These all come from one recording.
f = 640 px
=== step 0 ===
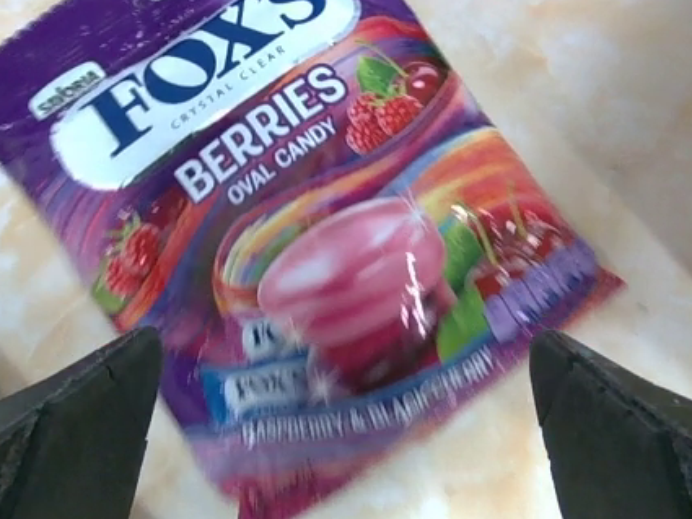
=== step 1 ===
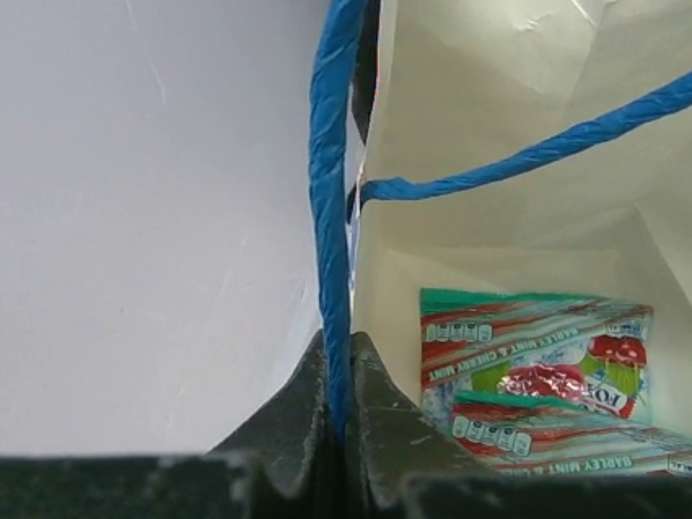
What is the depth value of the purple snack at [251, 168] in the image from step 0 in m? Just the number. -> 0.174
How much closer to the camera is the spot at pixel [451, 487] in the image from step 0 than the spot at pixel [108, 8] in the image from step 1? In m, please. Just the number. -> 0.278
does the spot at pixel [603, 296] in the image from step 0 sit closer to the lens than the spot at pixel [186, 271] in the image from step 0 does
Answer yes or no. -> No
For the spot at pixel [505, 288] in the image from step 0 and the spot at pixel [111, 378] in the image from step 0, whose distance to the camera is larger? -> spot at pixel [505, 288] in the image from step 0
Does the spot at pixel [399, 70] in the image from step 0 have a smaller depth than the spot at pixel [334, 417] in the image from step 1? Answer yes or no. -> No
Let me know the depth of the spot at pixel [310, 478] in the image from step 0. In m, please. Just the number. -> 0.171
